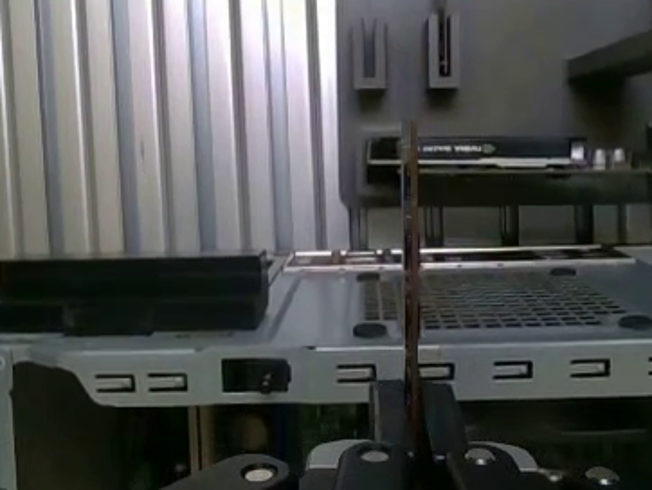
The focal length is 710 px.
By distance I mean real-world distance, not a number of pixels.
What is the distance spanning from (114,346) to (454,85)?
200 millimetres

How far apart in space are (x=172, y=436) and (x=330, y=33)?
0.720 ft

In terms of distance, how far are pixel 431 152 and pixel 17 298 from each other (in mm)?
161

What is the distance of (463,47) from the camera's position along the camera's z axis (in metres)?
0.347

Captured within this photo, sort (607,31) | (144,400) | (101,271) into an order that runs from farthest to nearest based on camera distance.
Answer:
(607,31)
(101,271)
(144,400)

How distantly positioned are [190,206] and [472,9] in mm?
175

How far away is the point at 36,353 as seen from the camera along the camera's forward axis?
0.213 meters

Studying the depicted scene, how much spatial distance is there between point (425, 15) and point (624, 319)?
0.632 feet

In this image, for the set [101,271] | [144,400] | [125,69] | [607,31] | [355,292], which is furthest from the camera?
[125,69]

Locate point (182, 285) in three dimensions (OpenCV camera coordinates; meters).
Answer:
(-0.046, 0.013, 0.233)

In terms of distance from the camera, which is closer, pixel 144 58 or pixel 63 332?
pixel 63 332

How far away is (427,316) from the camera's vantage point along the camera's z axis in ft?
0.770

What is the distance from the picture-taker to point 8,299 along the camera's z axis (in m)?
0.234

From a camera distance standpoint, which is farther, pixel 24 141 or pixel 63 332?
pixel 24 141

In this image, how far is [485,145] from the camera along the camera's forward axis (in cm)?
28.5

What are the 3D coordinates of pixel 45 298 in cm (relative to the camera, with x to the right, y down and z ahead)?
(-8.9, 1.7, 23.3)

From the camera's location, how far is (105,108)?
1.206 feet

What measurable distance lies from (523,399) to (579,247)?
0.519 feet

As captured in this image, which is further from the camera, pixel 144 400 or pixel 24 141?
pixel 24 141

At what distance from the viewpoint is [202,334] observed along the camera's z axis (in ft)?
0.720

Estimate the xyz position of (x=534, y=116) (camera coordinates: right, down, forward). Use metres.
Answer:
(0.105, -0.065, 0.350)

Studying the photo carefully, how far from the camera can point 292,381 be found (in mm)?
207

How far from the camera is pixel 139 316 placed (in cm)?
22.5
